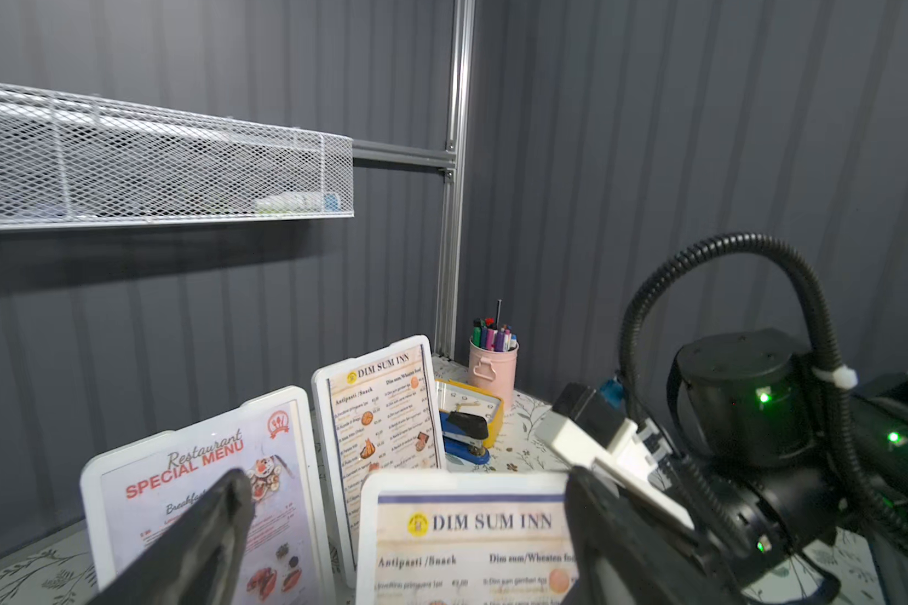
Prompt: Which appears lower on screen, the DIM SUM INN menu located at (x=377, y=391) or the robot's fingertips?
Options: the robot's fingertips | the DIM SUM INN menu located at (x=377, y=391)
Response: the robot's fingertips

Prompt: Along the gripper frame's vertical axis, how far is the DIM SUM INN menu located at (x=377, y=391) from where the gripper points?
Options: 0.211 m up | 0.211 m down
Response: 0.211 m down

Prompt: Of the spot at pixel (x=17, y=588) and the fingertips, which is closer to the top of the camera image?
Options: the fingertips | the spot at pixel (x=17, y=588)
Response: the fingertips

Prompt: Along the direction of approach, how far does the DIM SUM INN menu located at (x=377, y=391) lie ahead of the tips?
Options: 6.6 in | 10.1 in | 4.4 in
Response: 10.1 in

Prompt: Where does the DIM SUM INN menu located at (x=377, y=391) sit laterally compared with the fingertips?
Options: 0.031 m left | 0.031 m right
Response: 0.031 m left

